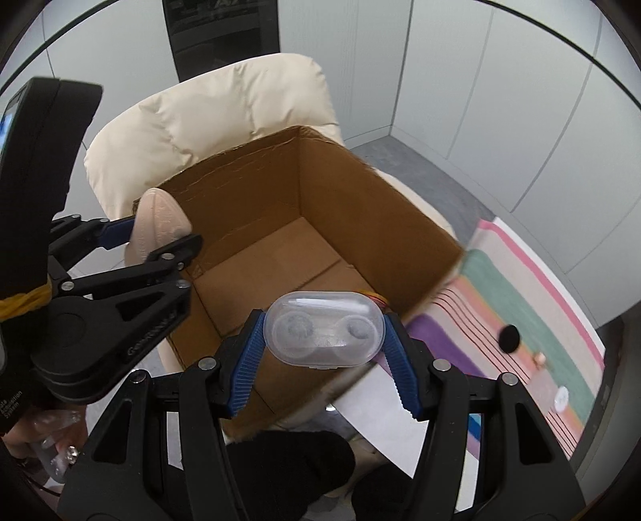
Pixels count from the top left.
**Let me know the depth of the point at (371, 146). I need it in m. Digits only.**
1.348

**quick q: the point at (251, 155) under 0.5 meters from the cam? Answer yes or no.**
Yes

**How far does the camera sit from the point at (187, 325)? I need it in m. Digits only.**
0.237

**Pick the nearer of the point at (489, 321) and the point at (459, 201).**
point at (489, 321)

